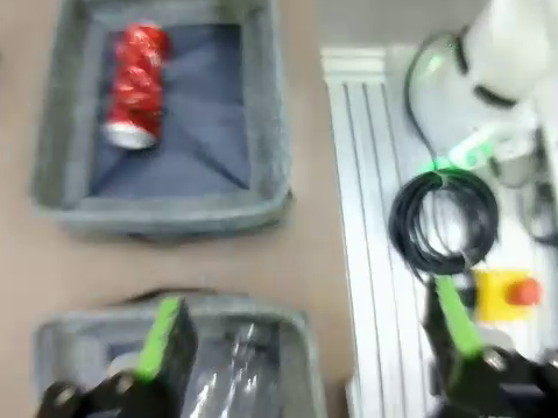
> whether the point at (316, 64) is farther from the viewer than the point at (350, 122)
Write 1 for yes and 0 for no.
0
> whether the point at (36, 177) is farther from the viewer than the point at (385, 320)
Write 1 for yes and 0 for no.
0
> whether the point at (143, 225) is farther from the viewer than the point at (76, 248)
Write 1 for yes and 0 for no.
0
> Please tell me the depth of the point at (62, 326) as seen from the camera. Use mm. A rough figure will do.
311mm
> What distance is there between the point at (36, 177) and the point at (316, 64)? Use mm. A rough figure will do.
314mm
